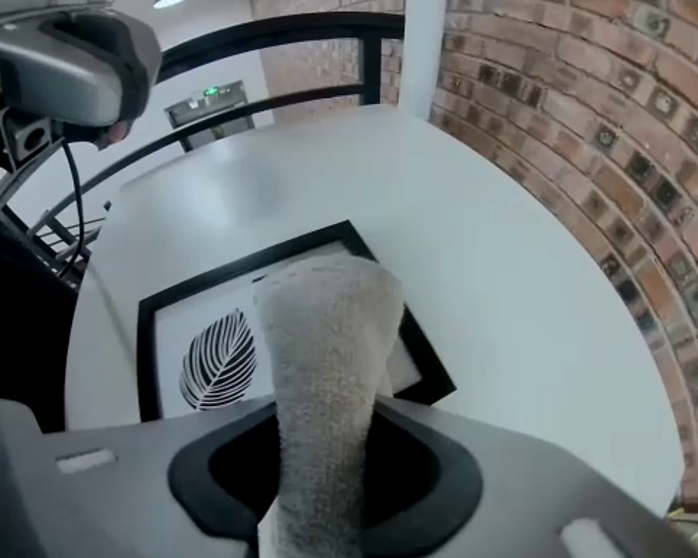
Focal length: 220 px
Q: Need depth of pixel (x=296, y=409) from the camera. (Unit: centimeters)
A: 7.5 cm from the camera.
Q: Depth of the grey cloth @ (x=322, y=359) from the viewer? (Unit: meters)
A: Approximately 0.086 m.
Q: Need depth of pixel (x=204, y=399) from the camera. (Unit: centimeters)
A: Roughly 11.6 cm.
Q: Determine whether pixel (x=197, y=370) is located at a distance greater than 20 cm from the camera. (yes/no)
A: no
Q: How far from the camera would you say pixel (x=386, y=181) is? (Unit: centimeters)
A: It's 23.7 cm away.
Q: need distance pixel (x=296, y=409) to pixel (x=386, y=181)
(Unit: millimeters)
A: Looks like 238 mm.
